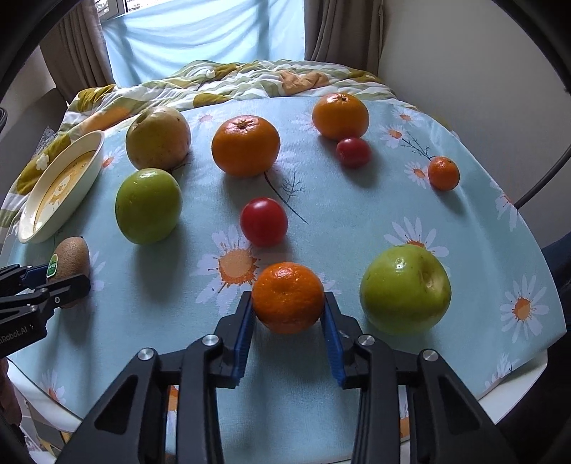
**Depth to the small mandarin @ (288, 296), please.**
97 mm

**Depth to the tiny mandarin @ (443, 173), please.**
164 mm

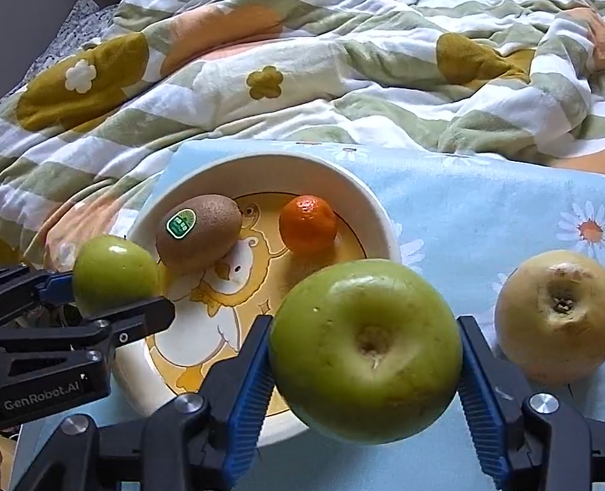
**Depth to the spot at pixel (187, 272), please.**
264 mm

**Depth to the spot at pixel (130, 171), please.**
672 mm

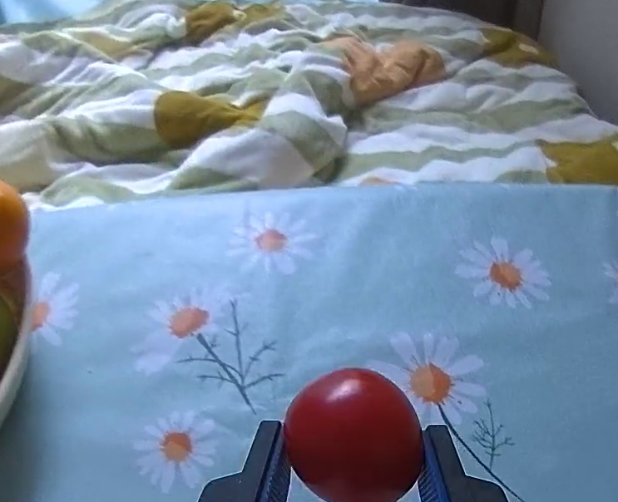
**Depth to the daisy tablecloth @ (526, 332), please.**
270 mm

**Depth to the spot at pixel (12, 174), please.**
638 mm

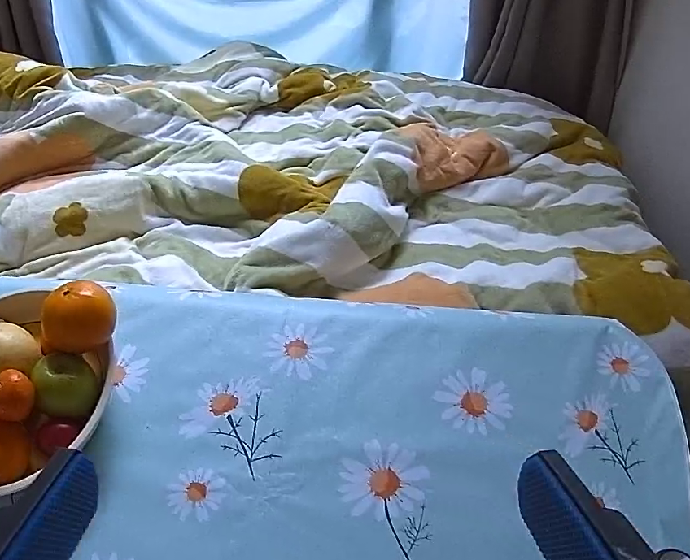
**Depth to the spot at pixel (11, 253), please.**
716 mm

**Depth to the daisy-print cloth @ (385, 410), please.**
362 mm

